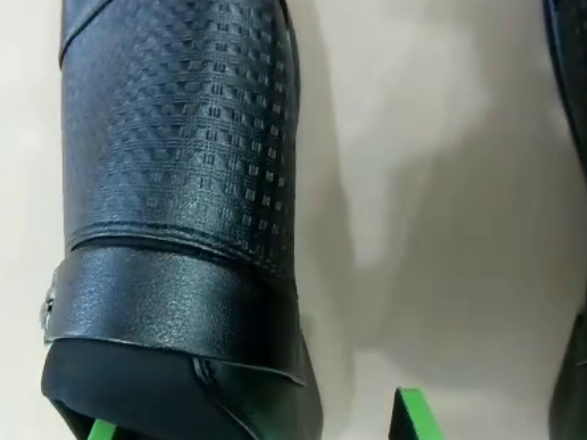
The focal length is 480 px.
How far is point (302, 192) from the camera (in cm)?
17.3
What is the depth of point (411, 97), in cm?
14.6
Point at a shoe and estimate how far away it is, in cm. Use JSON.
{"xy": [172, 333], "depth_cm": 10.2}
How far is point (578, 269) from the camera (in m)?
0.150
